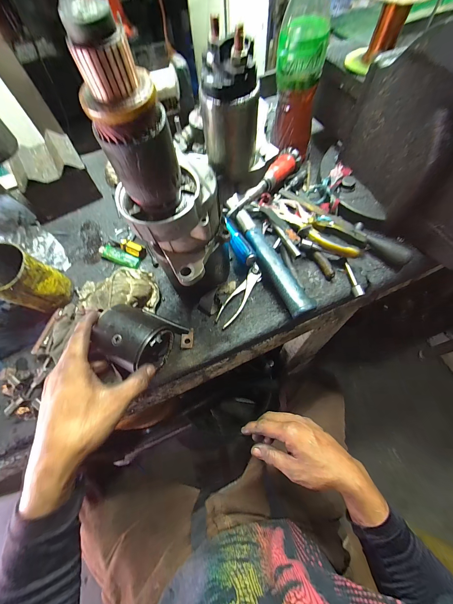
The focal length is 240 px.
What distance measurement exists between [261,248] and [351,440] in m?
1.124

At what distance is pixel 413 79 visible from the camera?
0.305 meters

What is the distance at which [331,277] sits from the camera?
391 millimetres

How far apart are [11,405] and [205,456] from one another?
87.3cm

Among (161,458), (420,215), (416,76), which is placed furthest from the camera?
(161,458)

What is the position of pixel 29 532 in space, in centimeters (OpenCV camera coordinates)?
(-17.5, 20.5, 21.1)

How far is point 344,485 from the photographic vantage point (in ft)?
0.968

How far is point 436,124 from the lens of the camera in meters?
0.290

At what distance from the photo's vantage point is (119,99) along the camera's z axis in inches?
5.68

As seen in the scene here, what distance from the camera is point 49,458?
0.709ft

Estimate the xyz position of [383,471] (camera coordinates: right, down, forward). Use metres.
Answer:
(0.658, 0.708, 0.993)

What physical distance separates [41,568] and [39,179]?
539 mm

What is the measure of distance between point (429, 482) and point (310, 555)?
0.890 m

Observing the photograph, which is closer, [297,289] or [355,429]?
[297,289]

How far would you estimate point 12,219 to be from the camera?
1.436 ft

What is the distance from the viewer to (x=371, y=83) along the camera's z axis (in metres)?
0.352

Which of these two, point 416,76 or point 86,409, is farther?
point 416,76

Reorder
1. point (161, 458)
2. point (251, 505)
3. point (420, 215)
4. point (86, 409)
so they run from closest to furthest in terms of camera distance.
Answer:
point (86, 409)
point (420, 215)
point (251, 505)
point (161, 458)

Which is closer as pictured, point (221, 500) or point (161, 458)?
point (221, 500)

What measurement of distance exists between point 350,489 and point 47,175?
27.10 inches

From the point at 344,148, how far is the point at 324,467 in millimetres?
528

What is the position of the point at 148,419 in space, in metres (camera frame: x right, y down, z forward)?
(-0.270, 0.403, 0.816)

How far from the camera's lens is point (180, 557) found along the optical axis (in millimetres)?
399
